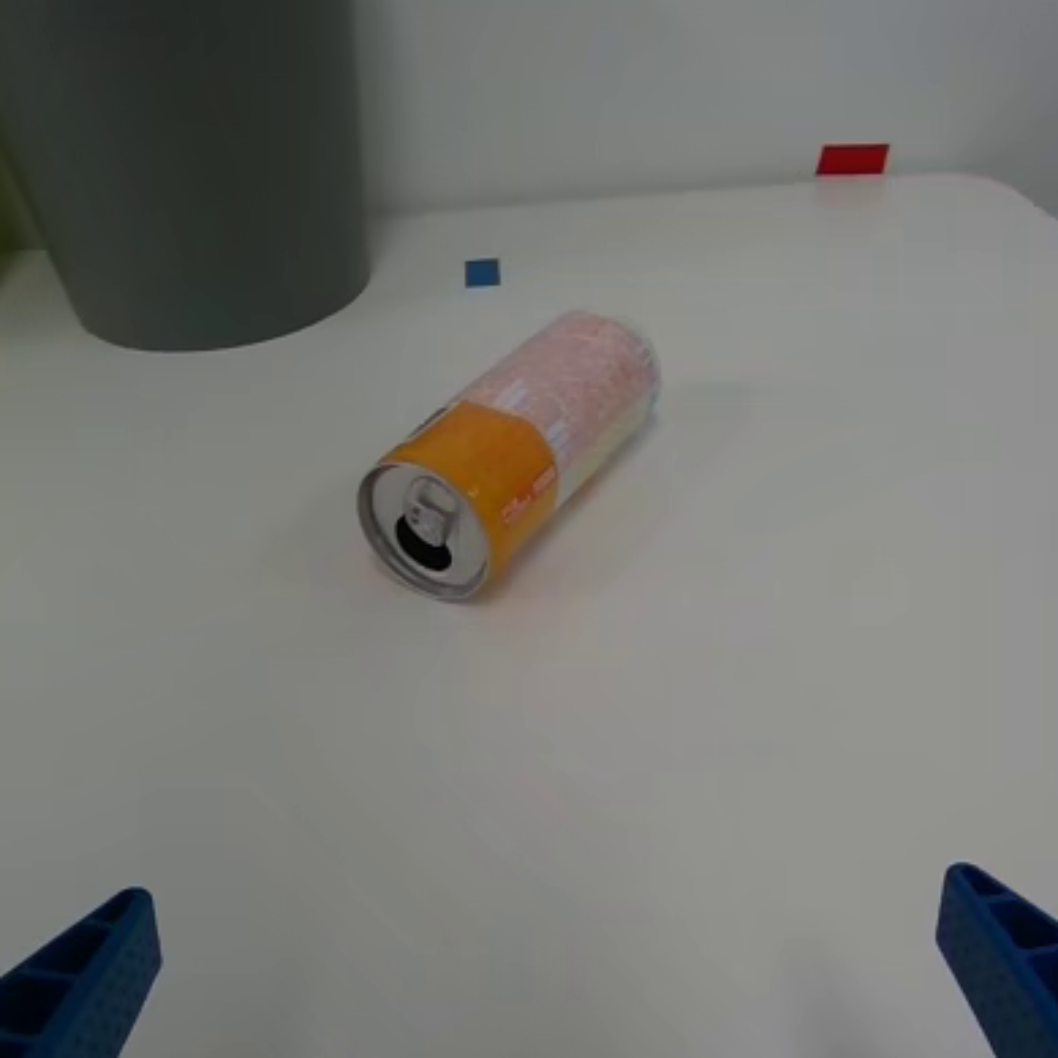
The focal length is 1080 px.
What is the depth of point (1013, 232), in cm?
59.2
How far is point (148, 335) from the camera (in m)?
0.516
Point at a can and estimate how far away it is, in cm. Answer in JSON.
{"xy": [466, 493], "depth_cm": 33.2}
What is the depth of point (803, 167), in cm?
66.6
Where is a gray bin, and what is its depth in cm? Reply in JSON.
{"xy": [161, 20], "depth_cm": 41.9}
